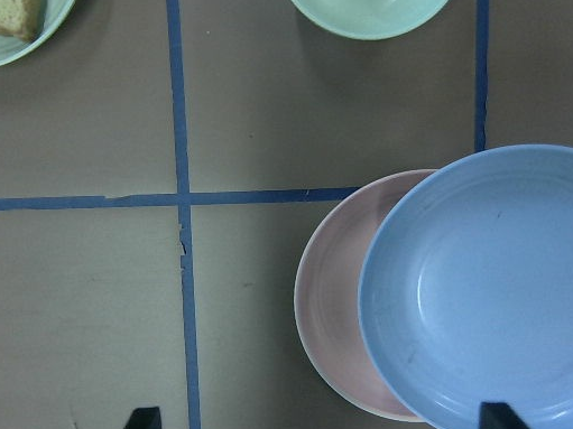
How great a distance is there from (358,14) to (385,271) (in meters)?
0.204

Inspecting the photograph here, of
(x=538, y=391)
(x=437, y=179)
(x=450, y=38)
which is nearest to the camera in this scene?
(x=437, y=179)

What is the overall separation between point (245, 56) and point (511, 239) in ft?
0.798

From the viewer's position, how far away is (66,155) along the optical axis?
424 mm

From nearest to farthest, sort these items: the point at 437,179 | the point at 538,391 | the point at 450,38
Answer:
the point at 437,179 → the point at 538,391 → the point at 450,38

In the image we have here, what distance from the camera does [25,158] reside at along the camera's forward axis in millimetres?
423

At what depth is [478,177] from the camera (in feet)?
1.079

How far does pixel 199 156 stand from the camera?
426 mm

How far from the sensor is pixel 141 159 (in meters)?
0.425

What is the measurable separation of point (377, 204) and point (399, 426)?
20.0cm

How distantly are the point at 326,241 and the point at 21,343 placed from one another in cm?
27.5

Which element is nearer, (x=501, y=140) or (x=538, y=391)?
(x=538, y=391)

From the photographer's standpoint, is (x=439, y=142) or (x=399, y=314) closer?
(x=399, y=314)

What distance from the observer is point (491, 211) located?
1.120 feet

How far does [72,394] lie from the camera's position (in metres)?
0.444

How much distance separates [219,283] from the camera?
43.7 cm

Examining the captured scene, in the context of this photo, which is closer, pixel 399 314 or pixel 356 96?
pixel 399 314

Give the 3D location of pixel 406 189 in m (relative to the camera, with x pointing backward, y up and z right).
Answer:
(-0.403, 0.019, 0.093)

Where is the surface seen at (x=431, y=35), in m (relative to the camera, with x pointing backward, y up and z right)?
(-0.418, 0.143, 0.115)

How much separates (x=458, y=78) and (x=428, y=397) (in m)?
0.247

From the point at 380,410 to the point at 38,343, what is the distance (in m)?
0.295

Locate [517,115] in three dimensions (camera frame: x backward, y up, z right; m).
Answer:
(-0.425, 0.080, 0.187)

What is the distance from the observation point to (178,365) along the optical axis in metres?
0.443
